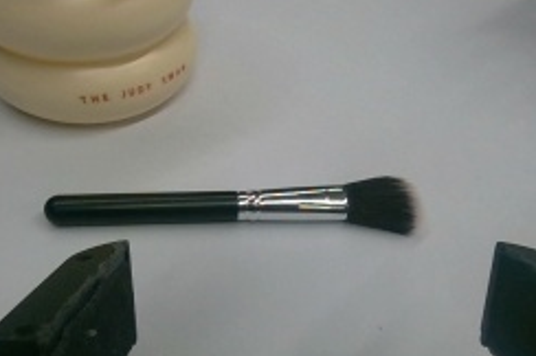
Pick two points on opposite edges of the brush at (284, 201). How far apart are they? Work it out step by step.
Physical span ~ 14.7 cm
Edges: (54, 196), (414, 205)
Apparent span = sqrt((414 - 54)**2 + (205 - 196)**2) = 360 px
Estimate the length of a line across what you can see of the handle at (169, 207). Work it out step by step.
Physical span ~ 7.4 cm
Edges: (45, 210), (238, 206)
Apparent span = sqrt((238 - 45)**2 + (210 - 206)**2) = 193 px
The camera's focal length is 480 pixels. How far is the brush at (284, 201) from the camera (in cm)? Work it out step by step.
Distance from the camera = focal length * physical span / apparent span = 480 * 14.7 / 360 = 19.6 cm
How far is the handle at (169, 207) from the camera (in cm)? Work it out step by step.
Distance from the camera = focal length * physical span / apparent span = 480 * 7.4 / 193 = 18.4 cm
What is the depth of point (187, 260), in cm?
18.5
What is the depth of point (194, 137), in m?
0.227
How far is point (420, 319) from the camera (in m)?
0.182
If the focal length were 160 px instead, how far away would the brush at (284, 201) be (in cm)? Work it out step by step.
Distance from the camera = focal length * physical span / apparent span = 160 * 14.7 / 360 = 6.5 cm
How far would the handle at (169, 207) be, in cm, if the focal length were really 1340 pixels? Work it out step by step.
Distance from the camera = focal length * physical span / apparent span = 1340 * 7.4 / 193 = 51.4 cm
